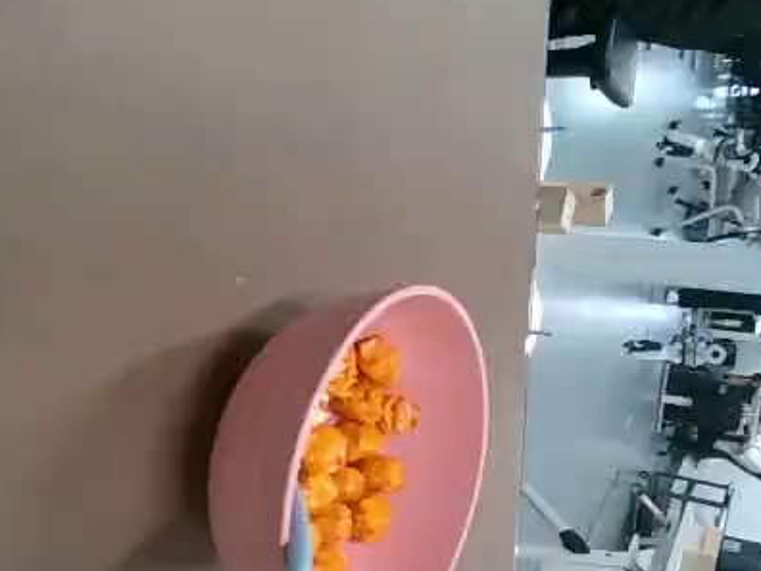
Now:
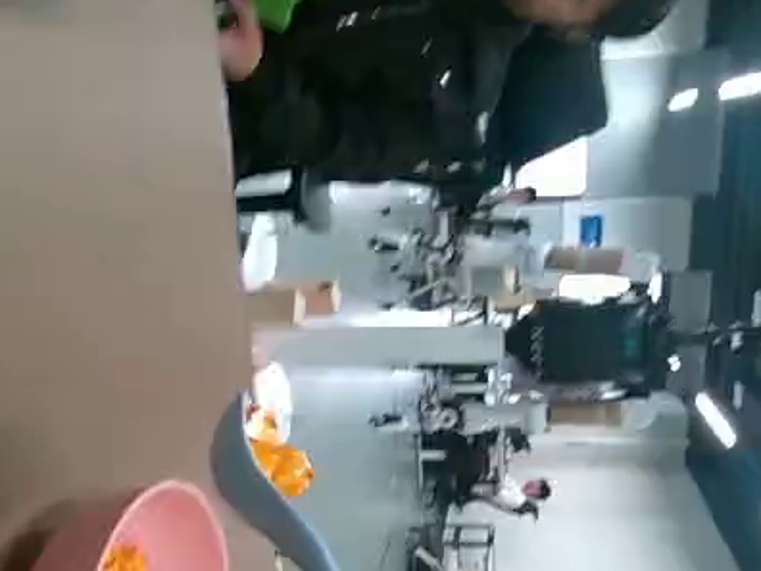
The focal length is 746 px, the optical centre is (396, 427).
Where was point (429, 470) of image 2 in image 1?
[670, 414]
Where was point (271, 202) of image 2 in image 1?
[568, 61]
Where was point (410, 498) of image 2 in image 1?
[643, 442]
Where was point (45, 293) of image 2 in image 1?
[310, 8]
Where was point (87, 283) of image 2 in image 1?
[364, 19]
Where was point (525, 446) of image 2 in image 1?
out of view
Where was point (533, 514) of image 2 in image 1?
out of view
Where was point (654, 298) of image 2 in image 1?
out of view
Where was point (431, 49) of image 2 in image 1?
out of view
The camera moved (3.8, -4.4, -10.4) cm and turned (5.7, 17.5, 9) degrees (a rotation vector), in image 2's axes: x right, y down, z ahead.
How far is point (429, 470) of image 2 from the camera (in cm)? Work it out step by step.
Match in image 1: (670, 414)
Lens distortion: small
Without the rotation = (670, 414) rotated by (-5.7, -17.5, -9) degrees = (432, 464)
Parallax in y = 464 - 470 = -6 px, too small to triangulate
Estimated depth ≈ 725.3 cm
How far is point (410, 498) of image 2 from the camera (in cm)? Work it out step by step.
Match in image 1: (643, 442)
Lens distortion: small
Without the rotation = (643, 442) rotated by (-5.7, -17.5, -9) degrees = (413, 495)
Parallax in x = 413 - 410 = 3 px, too small to triangulate
Estimated depth ≈ 638.3 cm
